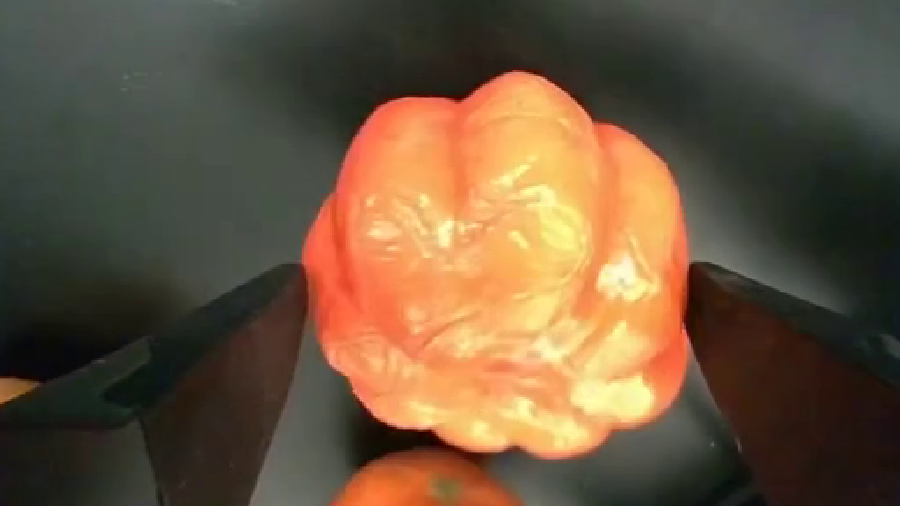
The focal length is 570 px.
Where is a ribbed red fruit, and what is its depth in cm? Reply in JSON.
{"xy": [501, 289], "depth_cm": 8.8}
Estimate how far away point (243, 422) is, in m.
0.080
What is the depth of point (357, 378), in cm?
10.4
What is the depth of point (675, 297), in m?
0.098
